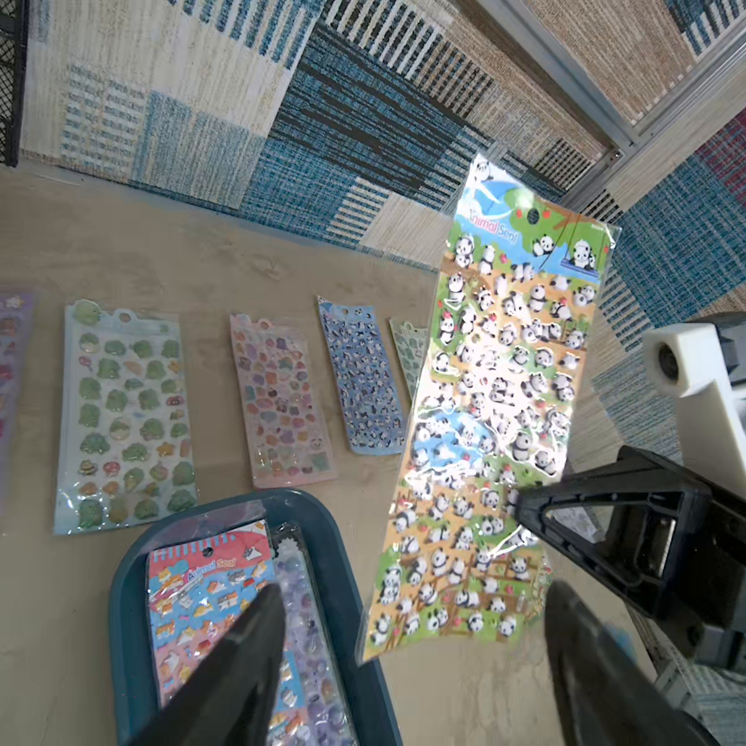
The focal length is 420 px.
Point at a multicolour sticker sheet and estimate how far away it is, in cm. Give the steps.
Pixel: (464, 571)
Edges: (450, 634), (542, 199)
Span in the image = √((542 − 450)² + (634 − 199)²) = 445 px
Actual span ≈ 20.9 cm
Distance from the camera = focal length × actual span / span in the image = 420 × 20.9 / 445 = 19.7 cm
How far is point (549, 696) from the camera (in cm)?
48.6
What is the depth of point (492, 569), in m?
0.21
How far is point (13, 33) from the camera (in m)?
0.36
